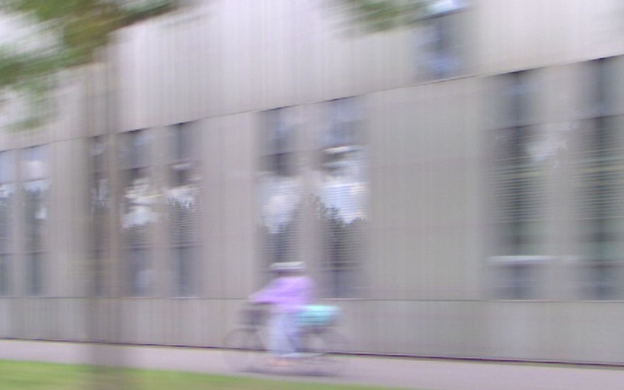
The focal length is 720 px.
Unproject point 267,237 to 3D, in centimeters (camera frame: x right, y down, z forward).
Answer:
(-92, 85, 1477)

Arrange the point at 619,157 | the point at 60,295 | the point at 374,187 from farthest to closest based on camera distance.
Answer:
the point at 60,295 > the point at 374,187 > the point at 619,157

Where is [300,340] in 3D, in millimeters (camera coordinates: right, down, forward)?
(-180, 2181, 11132)

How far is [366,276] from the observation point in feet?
44.2

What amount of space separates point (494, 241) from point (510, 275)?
61cm

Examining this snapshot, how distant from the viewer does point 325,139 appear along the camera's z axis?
559 inches

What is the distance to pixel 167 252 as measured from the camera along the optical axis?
16.0m

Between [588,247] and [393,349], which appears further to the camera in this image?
[393,349]

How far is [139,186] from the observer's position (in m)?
17.0

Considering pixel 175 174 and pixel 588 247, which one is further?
pixel 175 174

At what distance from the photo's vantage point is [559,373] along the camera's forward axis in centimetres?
1085

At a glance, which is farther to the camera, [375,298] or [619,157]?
[375,298]

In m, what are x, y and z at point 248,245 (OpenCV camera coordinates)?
(-1.31, 1.01, 14.96)

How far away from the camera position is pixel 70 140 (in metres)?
17.9

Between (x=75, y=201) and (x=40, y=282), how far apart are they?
2337mm

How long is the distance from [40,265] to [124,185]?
3501mm

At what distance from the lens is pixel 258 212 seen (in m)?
14.9

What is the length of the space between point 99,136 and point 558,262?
7.60 meters

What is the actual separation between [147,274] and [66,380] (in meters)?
5.78

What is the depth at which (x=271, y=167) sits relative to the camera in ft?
49.2

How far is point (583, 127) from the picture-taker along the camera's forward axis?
11.9m

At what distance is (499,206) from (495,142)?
102cm

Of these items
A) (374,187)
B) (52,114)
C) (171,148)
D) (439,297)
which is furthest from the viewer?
(171,148)
